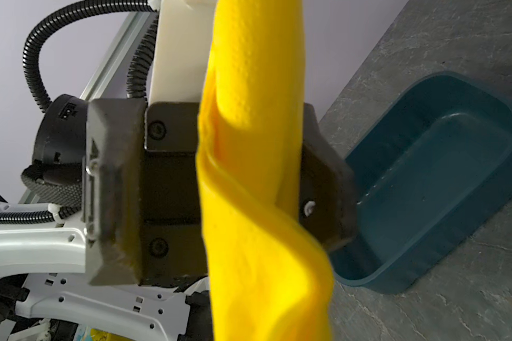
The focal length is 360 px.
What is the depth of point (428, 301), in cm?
36.9
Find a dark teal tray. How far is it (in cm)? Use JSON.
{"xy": [444, 159], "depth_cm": 43.3}
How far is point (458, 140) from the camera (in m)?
0.429
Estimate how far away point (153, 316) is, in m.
0.436
